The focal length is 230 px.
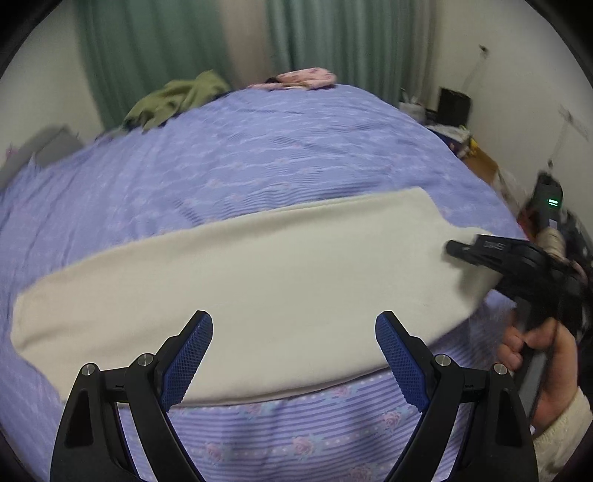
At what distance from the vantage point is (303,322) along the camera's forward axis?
0.230 m

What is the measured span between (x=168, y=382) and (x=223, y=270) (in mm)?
217

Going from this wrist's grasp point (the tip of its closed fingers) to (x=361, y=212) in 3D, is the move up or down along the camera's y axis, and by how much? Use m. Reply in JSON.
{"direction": "up", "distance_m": 0.093}

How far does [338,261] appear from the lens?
275 millimetres

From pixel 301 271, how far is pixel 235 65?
6.475 feet

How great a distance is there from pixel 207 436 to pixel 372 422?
0.163m

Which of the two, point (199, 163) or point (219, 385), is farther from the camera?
point (199, 163)

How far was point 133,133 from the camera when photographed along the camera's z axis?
826 millimetres

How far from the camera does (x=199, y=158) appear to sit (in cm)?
46.6

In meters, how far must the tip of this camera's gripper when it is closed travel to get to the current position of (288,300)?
0.118

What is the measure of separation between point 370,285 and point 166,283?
0.256m

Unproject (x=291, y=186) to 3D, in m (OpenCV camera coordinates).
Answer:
(-0.003, -0.109, 0.373)

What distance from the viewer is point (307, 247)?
291 millimetres

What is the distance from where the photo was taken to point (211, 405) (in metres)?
0.181

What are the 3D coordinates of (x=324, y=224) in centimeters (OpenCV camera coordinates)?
(4.3, -3.7, 31.4)

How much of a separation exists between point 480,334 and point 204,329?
30.5 cm

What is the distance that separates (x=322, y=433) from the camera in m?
0.162

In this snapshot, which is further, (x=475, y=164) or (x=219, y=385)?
(x=475, y=164)

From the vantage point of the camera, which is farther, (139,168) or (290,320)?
(139,168)

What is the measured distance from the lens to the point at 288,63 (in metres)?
1.442

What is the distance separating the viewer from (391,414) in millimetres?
166

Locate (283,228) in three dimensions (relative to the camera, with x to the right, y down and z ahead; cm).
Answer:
(-1.4, -3.2, 31.4)

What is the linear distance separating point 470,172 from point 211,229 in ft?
2.049

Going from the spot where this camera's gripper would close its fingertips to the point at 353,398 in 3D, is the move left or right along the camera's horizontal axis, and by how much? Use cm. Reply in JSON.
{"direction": "right", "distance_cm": 5.8}

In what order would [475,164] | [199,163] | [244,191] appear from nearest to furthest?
[244,191] < [199,163] < [475,164]

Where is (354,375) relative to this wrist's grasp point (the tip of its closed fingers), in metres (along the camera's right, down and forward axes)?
(0.059, 0.085, 0.062)

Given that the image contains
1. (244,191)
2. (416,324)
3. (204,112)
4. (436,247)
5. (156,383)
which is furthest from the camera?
(204,112)
